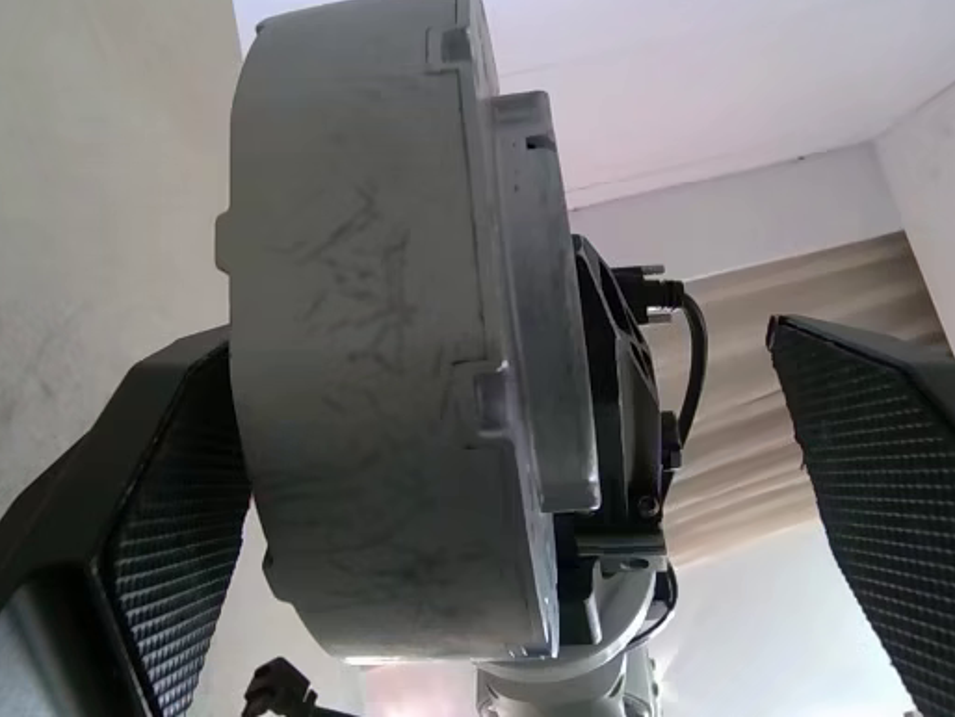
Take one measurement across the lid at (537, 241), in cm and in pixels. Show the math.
Actual size ≈ 5.1 cm
Endpoints: (520, 95), (571, 512)
Size in pixels = √((571 - 520)² + (512 - 95)²) = 420 px
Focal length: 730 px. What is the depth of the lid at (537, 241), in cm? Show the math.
Distance from the camera = focal length · actual size / size in pixels = 730 · 5.1 / 420 = 8.9 cm
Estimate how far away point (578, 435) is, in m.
0.085
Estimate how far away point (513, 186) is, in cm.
8.6
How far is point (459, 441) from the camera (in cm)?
7.3
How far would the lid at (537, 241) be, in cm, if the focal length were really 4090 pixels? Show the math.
Distance from the camera = focal length · actual size / size in pixels = 4090 · 5.1 / 420 = 49.7 cm
